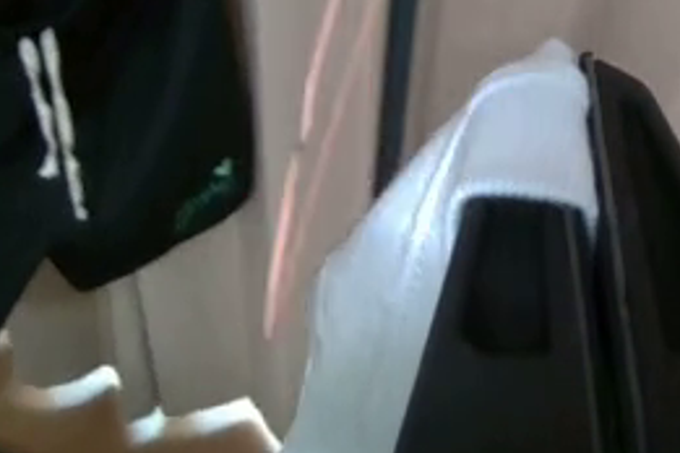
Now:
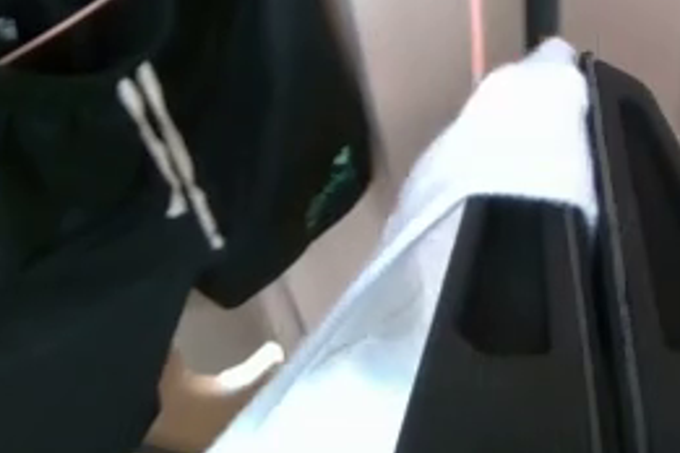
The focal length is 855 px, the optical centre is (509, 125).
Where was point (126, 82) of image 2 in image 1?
[28, 41]
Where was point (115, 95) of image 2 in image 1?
[16, 50]
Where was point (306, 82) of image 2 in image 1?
[198, 84]
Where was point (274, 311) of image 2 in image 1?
[121, 326]
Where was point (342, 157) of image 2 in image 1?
[223, 168]
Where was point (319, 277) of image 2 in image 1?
[175, 296]
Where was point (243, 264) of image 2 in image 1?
[103, 245]
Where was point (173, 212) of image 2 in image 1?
[45, 172]
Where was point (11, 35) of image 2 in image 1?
out of view
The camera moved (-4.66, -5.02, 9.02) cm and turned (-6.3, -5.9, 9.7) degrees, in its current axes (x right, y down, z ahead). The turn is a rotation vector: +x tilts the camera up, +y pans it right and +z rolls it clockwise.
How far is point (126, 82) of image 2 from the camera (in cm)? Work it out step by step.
Match in image 1: (28, 41)
Lens distortion: small
Corrected for the turn = (28, 41) rotated by (6.3, 5.9, -9.7) degrees = (118, 24)
Disparity in y = 24 - 82 = -58 px
Pixels from centre = 24 - 125 = -101 px
Depth = (focal length * move down - pixels from centre * move ahead) / disparity = (855 * (-5.02) - (-101) * 9.02) / (-58) = (-4292.1 - (-911.02)) / (-58) = -3381.08 / (-58) = 58.3 cm
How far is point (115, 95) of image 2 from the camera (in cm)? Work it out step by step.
Match in image 1: (16, 50)
Lens distortion: small
Corrected for the turn = (16, 50) rotated by (6.3, 5.9, -9.7) degrees = (110, 35)
Disparity in y = 35 - 95 = -60 px
Pixels from centre = 35 - 125 = -90 px
Depth = (focal length * move down - pixels from centre * move ahead) / disparity = (855 * (-5.02) - (-90) * 9.02) / (-60) = (-4292.1 - (-811.8)) / (-60) = -3480.3 / (-60) = 58.0 cm
